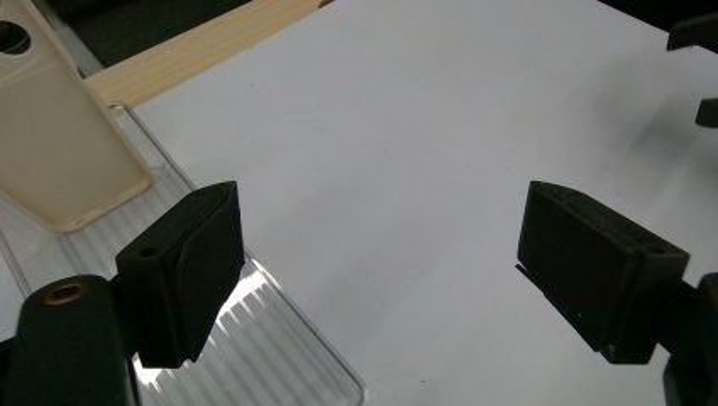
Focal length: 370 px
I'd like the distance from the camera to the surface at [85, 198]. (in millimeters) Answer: approx. 273 millimeters
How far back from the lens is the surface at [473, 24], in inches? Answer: approx. 17.3 inches
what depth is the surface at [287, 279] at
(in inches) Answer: approx. 10.6 inches
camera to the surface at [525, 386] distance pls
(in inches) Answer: approx. 9.5 inches
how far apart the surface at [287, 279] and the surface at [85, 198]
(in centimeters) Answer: approx. 16.4 centimeters
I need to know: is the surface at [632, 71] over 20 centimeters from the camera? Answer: yes
